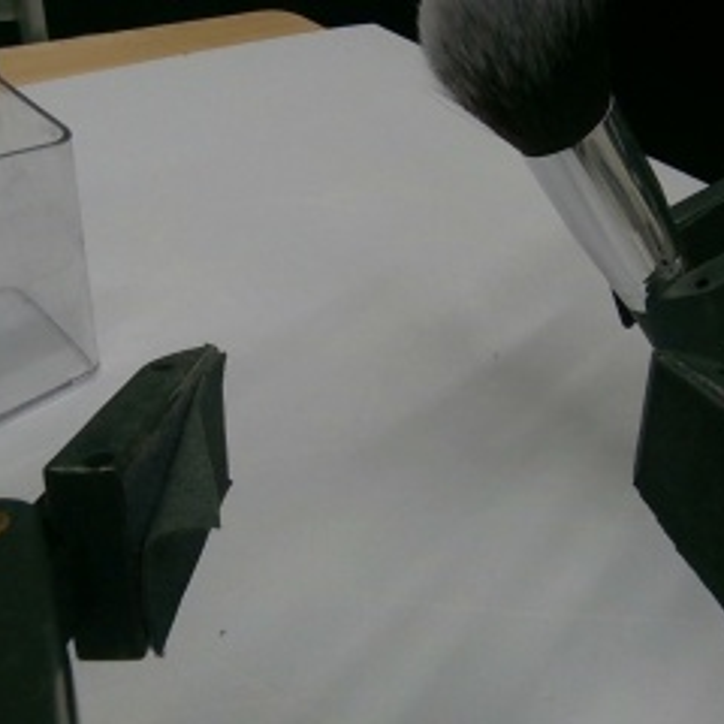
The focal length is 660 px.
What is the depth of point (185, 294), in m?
0.26
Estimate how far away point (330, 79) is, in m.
0.45
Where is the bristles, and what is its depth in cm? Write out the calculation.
Position in the image: (514, 70)
Edge pixels: (438, 78), (607, 78)
Span in the image = 607 - 438 = 169 px
Real span ≈ 3.0 cm
Distance from the camera = focal length · real span / span in the image = 660 · 3.0 / 169 = 11.7 cm
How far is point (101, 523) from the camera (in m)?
0.07
